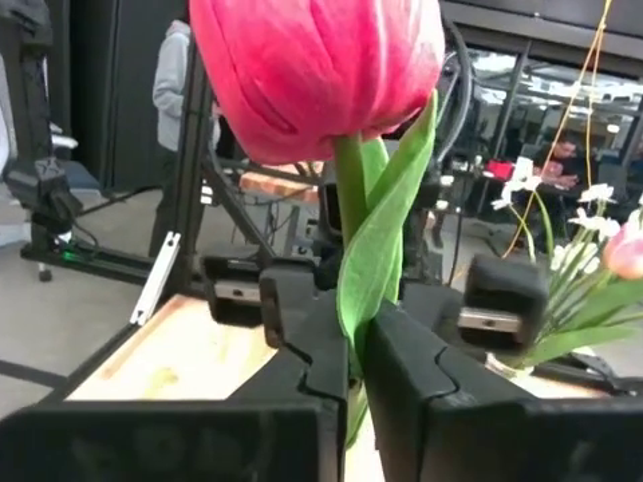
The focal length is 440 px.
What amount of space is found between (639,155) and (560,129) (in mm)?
745

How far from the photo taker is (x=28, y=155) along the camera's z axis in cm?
68.0

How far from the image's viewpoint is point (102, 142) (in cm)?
338.3

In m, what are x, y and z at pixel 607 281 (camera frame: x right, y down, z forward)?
(0.239, 0.034, 0.362)

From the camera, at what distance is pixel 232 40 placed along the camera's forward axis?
8.5 cm

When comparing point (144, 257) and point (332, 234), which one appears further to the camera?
point (144, 257)

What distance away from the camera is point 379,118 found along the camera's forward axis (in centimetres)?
8.9

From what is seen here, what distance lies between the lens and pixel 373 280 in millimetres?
92

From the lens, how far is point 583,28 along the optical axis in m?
3.98

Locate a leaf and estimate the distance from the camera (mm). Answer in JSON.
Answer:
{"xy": [358, 287], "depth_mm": 90}

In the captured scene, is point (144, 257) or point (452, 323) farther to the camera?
point (144, 257)

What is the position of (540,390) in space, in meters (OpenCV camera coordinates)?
(0.333, 0.227, 0.662)

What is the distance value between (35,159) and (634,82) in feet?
16.16

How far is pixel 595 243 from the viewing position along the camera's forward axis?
42.5cm

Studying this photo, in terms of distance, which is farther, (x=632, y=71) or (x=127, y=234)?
(x=632, y=71)

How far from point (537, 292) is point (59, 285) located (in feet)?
8.34

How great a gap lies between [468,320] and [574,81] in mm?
4831

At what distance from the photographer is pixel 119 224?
3.10m
